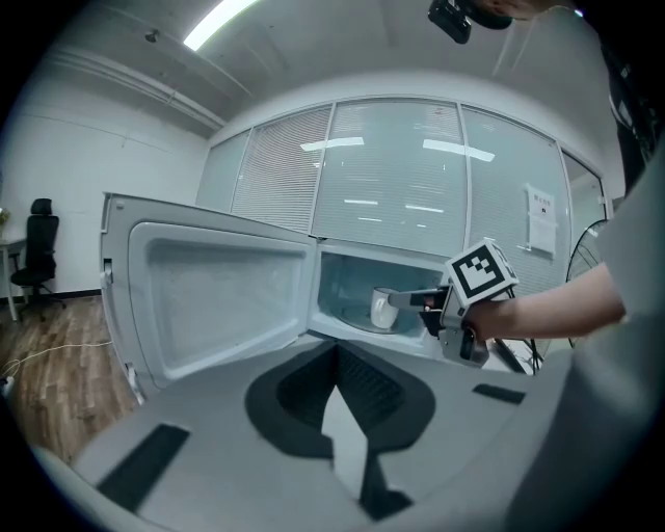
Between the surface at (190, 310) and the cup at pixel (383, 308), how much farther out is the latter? 217 millimeters
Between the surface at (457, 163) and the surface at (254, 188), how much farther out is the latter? 599 millimeters
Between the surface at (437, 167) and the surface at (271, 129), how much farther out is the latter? 487 millimeters
